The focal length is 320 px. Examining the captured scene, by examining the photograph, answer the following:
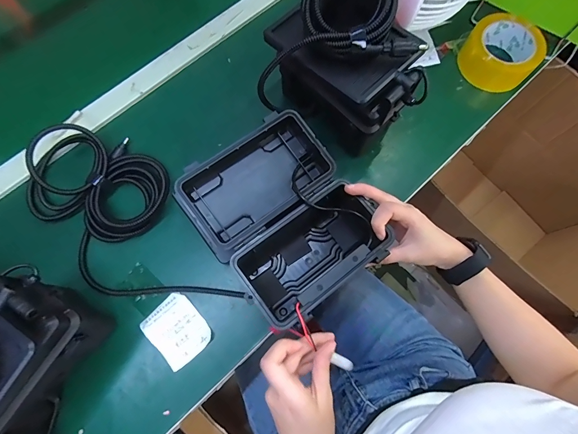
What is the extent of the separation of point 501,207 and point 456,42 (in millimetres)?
892

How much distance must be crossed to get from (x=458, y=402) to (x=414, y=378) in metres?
0.20

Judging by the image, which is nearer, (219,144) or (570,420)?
(570,420)

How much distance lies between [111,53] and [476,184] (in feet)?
4.41

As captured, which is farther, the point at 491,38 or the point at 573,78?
the point at 573,78

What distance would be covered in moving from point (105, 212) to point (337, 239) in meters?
0.32

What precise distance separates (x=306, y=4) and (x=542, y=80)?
0.83 metres

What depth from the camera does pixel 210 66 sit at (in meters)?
0.53

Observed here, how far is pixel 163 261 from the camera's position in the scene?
0.45 m

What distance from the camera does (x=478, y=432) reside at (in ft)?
0.77

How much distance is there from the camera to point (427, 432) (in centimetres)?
26.3

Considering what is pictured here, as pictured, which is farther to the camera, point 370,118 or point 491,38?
point 491,38

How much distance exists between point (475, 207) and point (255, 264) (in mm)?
1143

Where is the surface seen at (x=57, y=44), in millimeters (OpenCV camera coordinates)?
(-667, -498, 935)

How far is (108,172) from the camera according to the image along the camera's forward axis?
1.485 ft

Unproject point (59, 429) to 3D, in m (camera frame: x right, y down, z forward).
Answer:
(-0.271, 0.251, 0.384)

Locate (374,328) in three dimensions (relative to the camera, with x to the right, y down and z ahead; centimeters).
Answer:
(15.1, 19.5, 56.9)

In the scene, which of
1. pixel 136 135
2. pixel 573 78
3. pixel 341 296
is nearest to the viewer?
pixel 136 135

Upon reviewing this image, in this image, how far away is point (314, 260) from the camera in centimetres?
44.0

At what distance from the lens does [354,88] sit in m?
0.37

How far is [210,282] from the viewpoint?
1.439 feet

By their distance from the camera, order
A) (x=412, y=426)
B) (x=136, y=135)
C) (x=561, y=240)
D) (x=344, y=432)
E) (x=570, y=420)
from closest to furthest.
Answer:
1. (x=570, y=420)
2. (x=412, y=426)
3. (x=344, y=432)
4. (x=136, y=135)
5. (x=561, y=240)

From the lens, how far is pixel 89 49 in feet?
3.24
